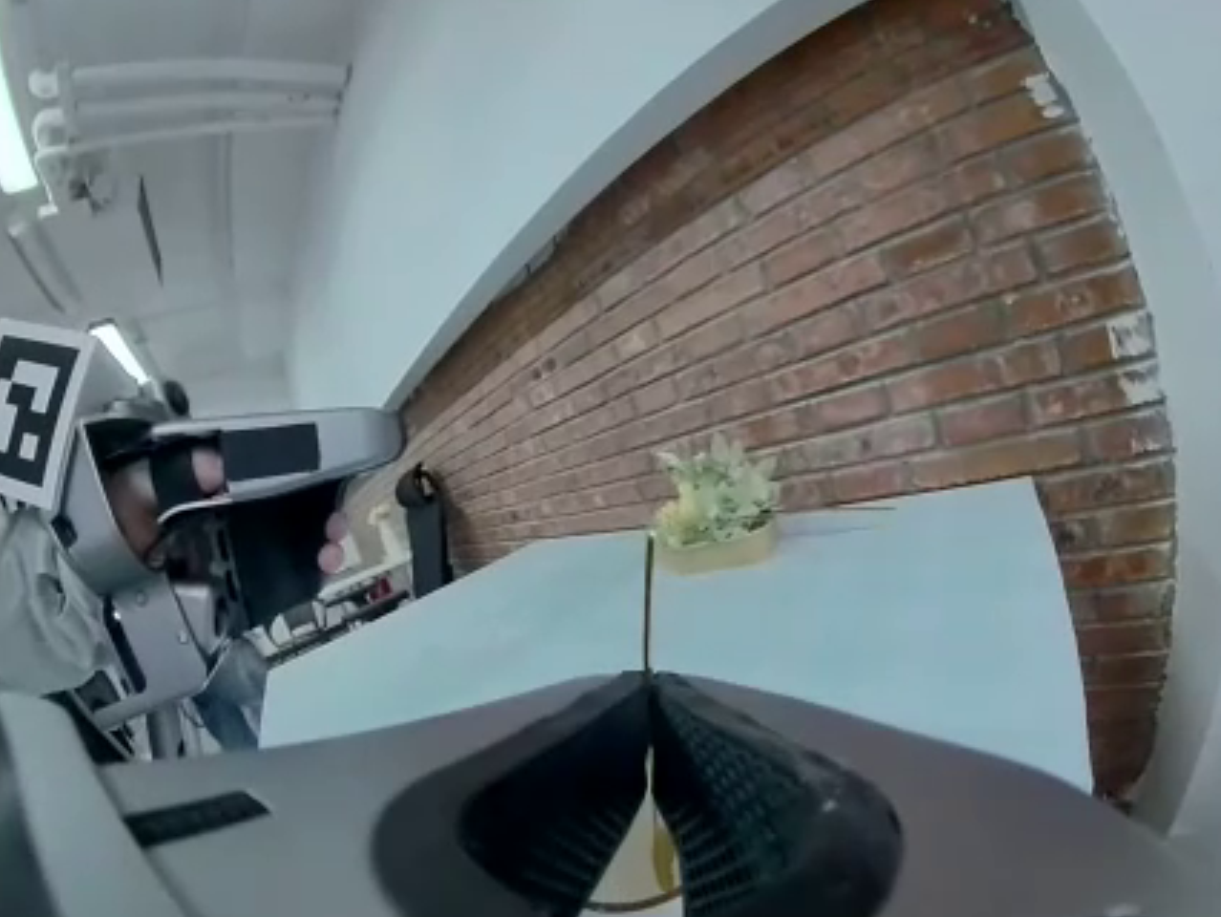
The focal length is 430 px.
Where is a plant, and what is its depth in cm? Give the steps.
Location: (720, 488)
Edge pixels: (698, 454), (723, 540)
Size in the image = sqrt((723 - 698)^2 + (540 - 454)^2) = 90 px
Actual size ≈ 13.0 cm
Depth = focal length * actual size / size in the image = 430 * 13.0 / 90 = 62.1 cm
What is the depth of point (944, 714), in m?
0.22
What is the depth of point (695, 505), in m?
0.61
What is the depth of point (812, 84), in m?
0.49
